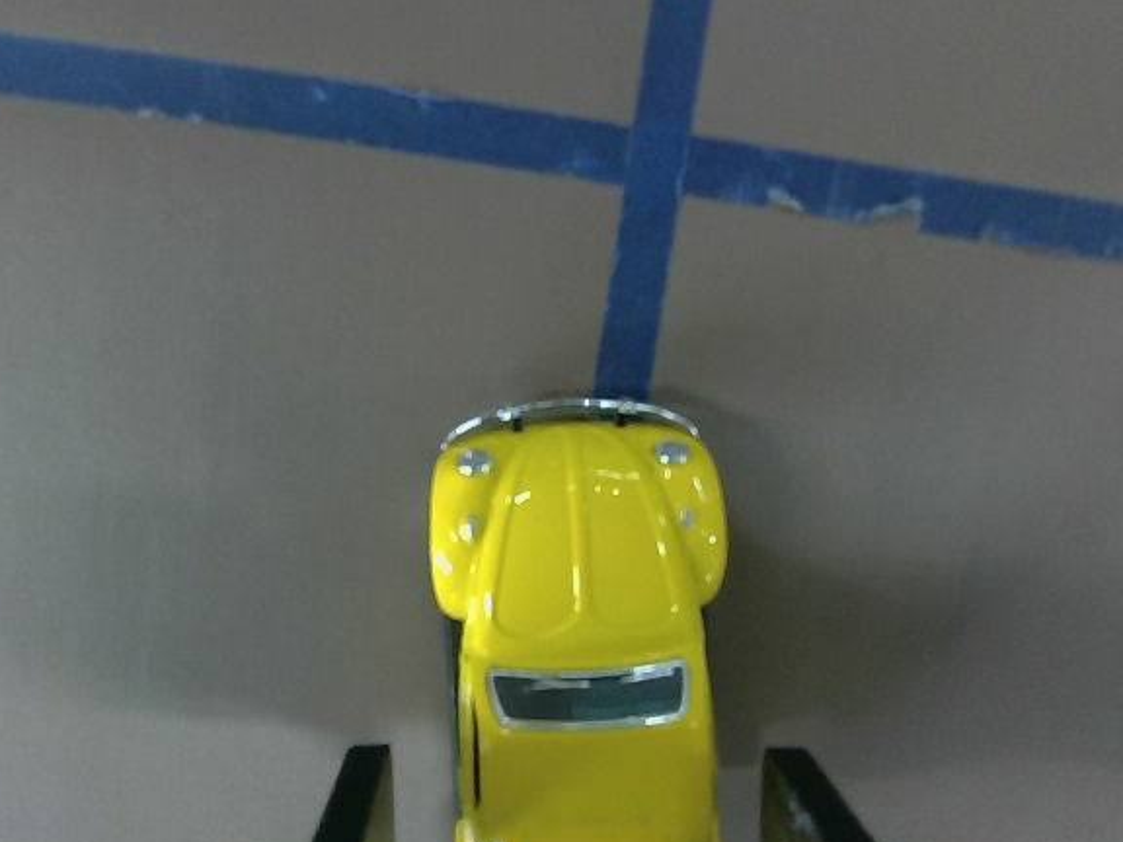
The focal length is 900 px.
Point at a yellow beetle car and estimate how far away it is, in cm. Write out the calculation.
Location: (580, 546)
Edges: (455, 665), (706, 665)
Apparent size = 706 - 455 = 251 px
Actual size ≈ 3.7 cm
Distance = focal length × actual size / apparent size = 900 × 3.7 / 251 = 13.3 cm
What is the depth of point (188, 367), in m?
0.158
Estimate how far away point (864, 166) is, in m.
0.156
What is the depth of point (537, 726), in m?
0.130
